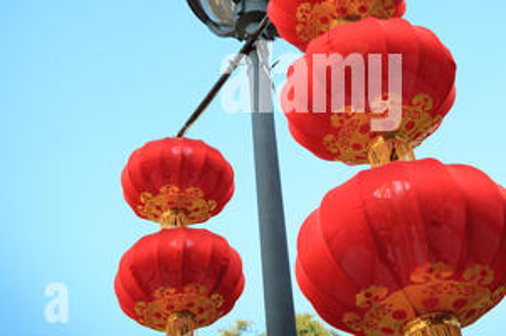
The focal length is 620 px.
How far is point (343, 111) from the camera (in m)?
1.83
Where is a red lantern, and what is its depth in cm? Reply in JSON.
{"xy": [411, 251], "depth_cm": 146.4}
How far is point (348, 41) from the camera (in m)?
1.81
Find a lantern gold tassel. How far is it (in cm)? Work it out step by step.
Pixel: (434, 328)
Opposite edges: (404, 331), (459, 326)
Apparent span = sqrt((459 - 404)^2 + (331 - 326)^2) = 55 px
Physical span: about 13.7 cm
Depth = focal length * physical span / apparent span = 620 * 13.7 / 55 = 154.4 cm
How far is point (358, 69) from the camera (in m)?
1.76
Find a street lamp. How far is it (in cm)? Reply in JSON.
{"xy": [246, 19], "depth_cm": 284.9}
